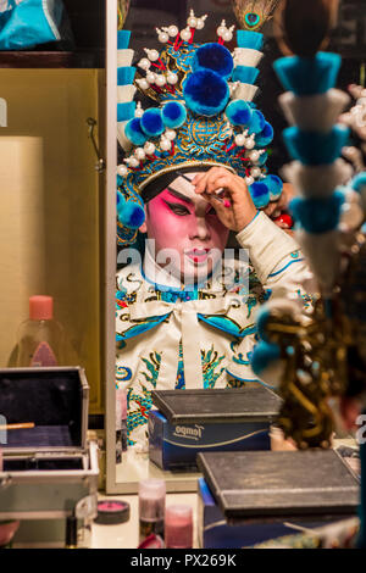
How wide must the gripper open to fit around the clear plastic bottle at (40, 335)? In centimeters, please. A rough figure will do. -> roughly 8cm
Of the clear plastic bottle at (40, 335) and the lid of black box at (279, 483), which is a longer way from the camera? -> the clear plastic bottle
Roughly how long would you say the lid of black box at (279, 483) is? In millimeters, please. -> roughly 207mm
